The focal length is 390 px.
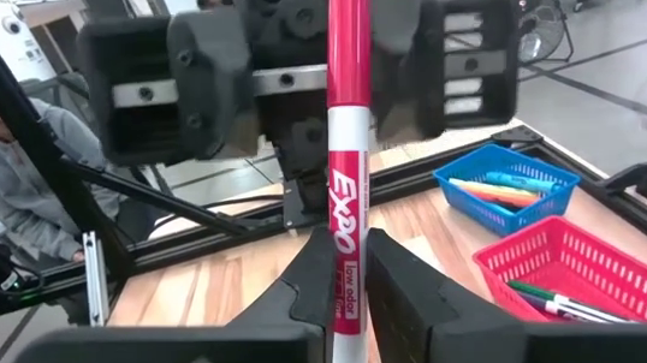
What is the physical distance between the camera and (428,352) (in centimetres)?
6.1

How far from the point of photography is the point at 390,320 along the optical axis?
80mm

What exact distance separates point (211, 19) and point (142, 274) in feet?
2.073

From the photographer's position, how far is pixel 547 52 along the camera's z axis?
310.8 centimetres

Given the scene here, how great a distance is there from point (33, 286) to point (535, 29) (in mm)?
3531

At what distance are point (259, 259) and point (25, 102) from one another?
1.311 ft

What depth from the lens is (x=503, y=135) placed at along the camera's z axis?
68.5cm

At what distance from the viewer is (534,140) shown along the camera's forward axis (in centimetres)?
64.5

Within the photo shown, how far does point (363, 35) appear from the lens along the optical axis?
0.097 m

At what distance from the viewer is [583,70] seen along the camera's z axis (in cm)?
286.3

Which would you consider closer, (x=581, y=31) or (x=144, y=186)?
(x=144, y=186)

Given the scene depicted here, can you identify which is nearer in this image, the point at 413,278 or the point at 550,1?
the point at 413,278

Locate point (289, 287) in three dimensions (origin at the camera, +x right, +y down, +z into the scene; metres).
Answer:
(-0.006, 0.019, 0.071)

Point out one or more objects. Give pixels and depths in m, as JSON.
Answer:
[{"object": "slim red Expo marker", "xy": [344, 162], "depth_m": 0.098}]

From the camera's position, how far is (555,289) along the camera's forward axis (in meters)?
0.425

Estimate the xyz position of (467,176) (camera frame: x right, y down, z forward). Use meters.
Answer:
(0.219, -0.008, 0.604)

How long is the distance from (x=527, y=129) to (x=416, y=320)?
71.2cm
